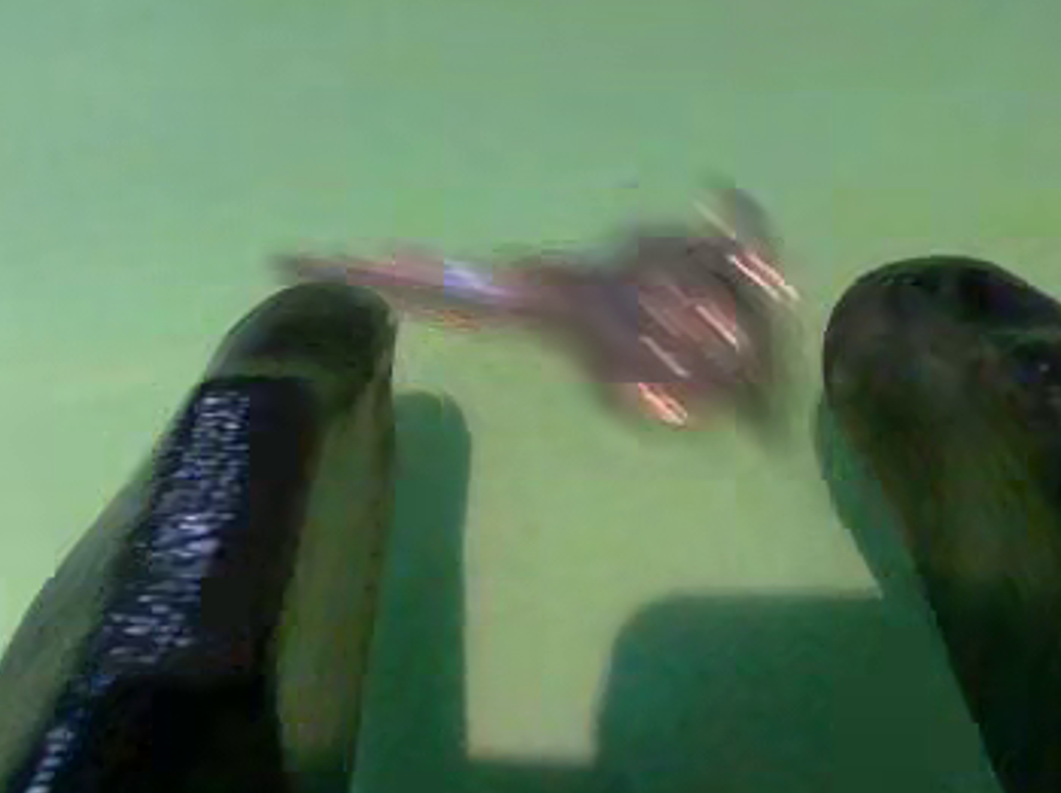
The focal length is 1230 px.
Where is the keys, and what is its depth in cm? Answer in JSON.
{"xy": [588, 299], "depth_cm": 13.5}
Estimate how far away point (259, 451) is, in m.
0.071
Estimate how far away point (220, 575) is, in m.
0.064
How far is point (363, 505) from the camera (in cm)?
9.3
